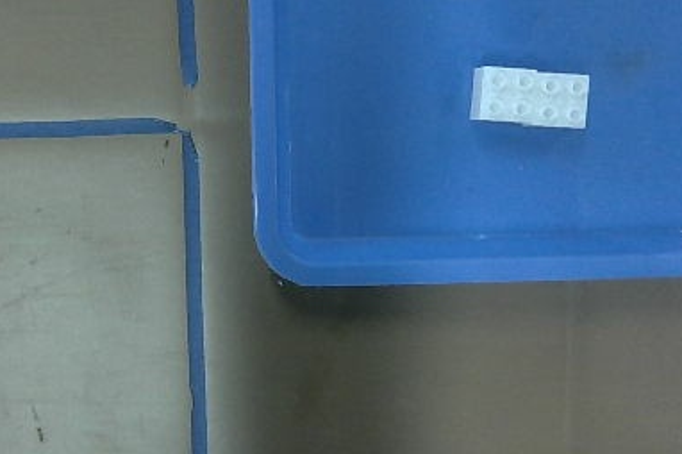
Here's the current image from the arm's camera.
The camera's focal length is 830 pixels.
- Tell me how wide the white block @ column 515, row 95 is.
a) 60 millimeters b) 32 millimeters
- b
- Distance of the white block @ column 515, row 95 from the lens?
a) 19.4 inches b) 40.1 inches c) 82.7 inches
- a
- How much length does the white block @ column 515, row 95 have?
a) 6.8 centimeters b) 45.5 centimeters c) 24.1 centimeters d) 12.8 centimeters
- a
